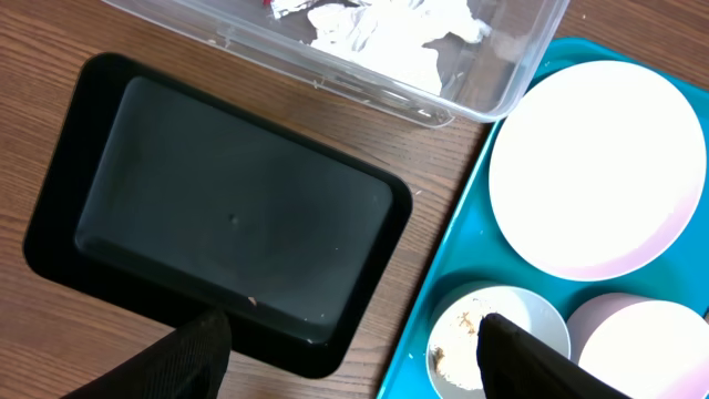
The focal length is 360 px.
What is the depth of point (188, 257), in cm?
32.4
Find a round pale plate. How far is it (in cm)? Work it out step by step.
Location: (599, 160)
Edges: (598, 61), (598, 279)
Apparent span = 279 - 61 = 218 px
True span ≈ 18.9 cm
Distance = focal length × true span / apparent span = 360 × 18.9 / 218 = 31.2 cm
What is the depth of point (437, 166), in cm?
32.2
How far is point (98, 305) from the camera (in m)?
0.329
